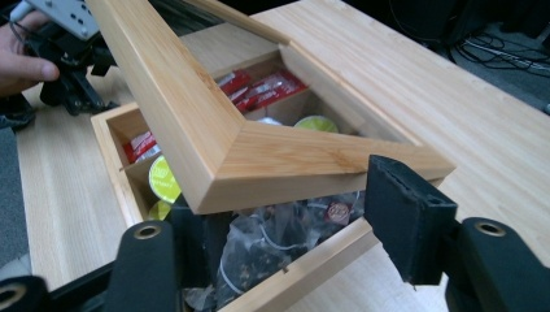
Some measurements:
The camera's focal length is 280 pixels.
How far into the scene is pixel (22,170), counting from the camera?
320 mm

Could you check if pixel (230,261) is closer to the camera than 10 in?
yes

